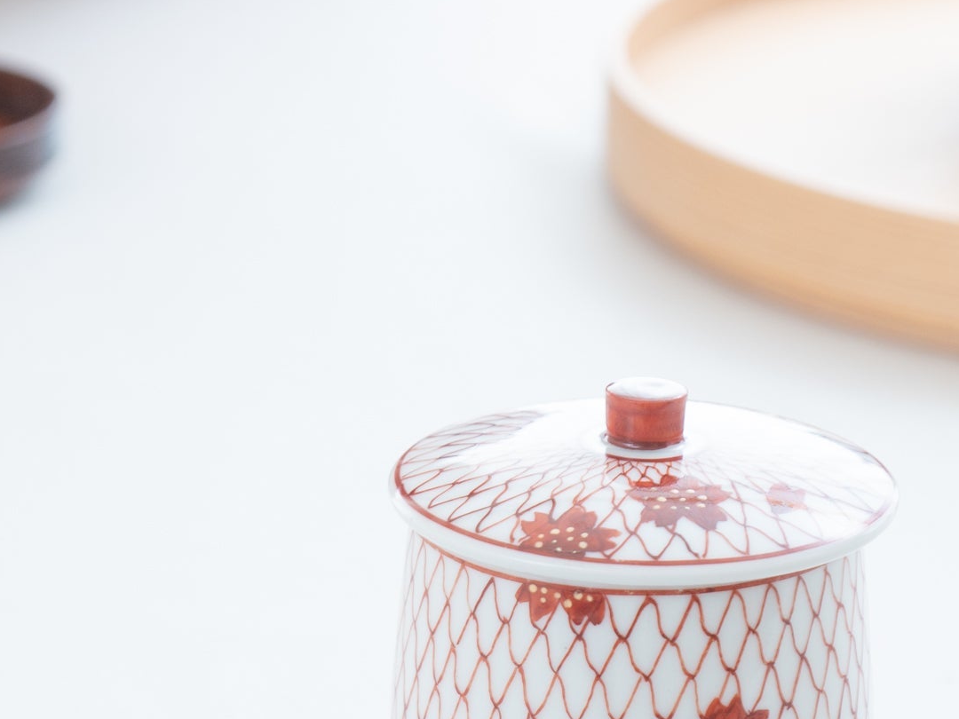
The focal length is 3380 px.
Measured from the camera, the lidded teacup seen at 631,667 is 52.7 centimetres away.
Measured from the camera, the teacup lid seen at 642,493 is 53.4 centimetres away.
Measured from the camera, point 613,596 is 52.6 centimetres away.
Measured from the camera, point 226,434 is 79.7 centimetres away.
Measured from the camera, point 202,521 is 74.7 centimetres away.
